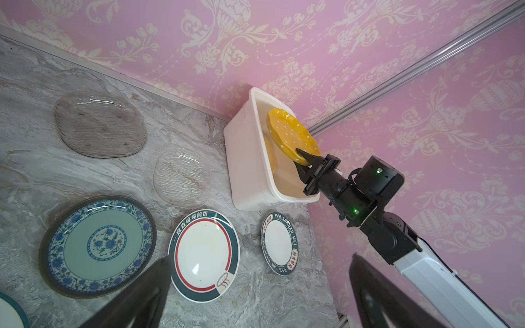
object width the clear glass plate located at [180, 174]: 12.9 cm
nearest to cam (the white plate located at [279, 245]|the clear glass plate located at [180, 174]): the clear glass plate
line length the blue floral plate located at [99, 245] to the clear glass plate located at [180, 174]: 20.0 cm
